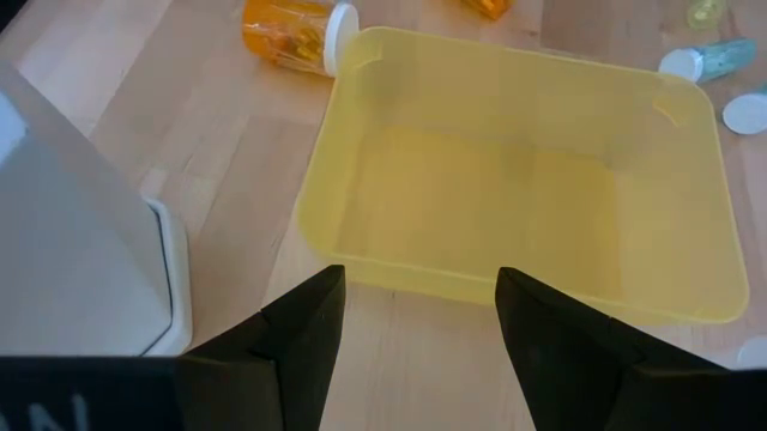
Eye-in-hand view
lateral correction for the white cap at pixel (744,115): Right.
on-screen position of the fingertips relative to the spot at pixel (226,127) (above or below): Below.
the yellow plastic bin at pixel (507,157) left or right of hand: Right.
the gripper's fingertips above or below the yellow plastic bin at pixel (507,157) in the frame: Below.
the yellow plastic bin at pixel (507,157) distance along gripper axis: 157 mm.
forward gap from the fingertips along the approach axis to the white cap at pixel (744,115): 173 mm.
